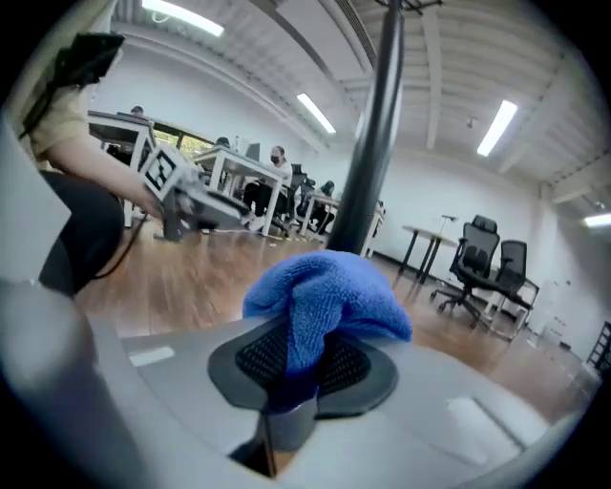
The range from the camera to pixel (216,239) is 43 inches.
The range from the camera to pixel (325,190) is 102 inches.
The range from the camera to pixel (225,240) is 46 inches.
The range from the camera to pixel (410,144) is 97 inches.
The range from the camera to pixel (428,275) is 95 inches.
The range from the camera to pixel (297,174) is 84 inches.
